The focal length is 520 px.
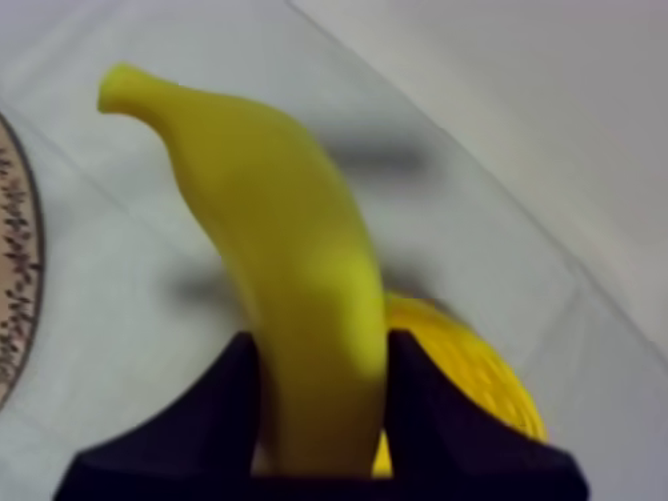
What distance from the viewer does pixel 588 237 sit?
38.7cm

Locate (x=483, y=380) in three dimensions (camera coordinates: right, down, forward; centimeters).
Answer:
(8.8, 7.7, 29.1)

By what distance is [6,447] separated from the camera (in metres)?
0.306

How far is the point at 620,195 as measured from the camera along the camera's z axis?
0.338 metres

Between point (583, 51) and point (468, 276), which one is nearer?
point (583, 51)

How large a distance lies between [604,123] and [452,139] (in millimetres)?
122

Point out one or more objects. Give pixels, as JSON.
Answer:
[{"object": "banana", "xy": [279, 253]}]

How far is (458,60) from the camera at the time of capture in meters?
0.340

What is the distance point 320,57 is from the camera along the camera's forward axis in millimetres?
372

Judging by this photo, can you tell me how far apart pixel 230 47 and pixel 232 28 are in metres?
0.016

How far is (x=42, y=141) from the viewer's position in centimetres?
32.9

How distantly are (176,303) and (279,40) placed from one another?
0.206 meters

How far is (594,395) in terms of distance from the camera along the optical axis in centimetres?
39.8

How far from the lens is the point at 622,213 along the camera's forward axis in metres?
0.350

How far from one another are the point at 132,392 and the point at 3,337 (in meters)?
0.101

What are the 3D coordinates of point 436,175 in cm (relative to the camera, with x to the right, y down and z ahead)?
(7.7, -5.7, 38.3)

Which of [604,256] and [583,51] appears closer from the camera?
[583,51]
